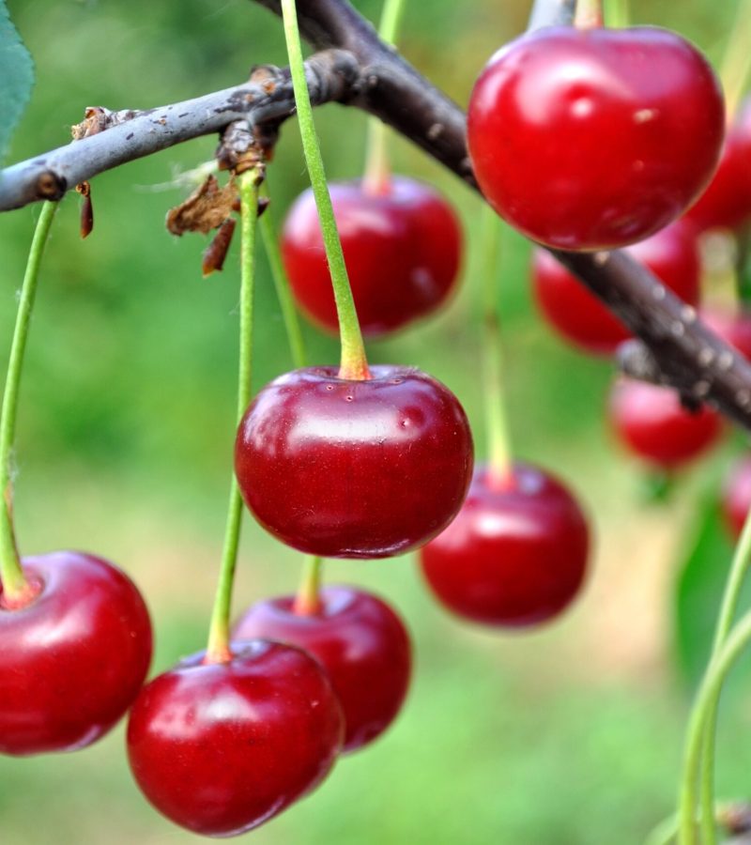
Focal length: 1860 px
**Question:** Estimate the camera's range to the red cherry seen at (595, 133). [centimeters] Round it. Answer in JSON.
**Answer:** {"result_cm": 15}

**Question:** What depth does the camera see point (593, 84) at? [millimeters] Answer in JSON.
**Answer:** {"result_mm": 151}

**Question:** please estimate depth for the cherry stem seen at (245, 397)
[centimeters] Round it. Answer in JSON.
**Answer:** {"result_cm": 17}

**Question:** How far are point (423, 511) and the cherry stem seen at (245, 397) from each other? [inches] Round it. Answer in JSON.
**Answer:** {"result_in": 1}

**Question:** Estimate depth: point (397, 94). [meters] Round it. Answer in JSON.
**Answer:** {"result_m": 0.18}

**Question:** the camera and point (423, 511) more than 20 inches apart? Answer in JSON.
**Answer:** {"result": false}

